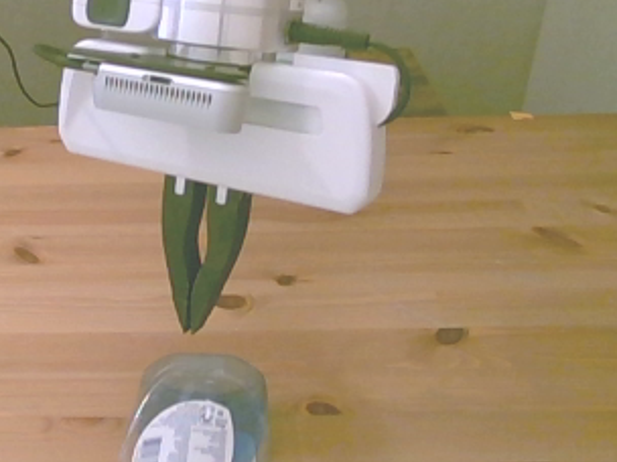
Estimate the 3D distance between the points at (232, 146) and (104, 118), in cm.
8.6
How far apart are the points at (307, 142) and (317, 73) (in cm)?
3.7
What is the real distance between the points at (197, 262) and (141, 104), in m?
0.100
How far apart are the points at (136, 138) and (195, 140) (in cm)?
4.0
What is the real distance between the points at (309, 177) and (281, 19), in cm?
8.5
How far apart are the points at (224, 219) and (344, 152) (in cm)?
8.6
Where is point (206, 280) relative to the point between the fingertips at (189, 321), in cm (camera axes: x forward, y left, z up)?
-2.4, -1.0, 2.8
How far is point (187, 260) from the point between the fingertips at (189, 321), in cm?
4.5
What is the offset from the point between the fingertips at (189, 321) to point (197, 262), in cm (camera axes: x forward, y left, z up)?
-2.3, -0.5, 3.9
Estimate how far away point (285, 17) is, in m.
0.424
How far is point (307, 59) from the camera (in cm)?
42.6
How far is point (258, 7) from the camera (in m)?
0.412
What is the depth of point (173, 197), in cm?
47.7
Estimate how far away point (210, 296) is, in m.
0.493
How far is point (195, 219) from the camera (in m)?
0.472
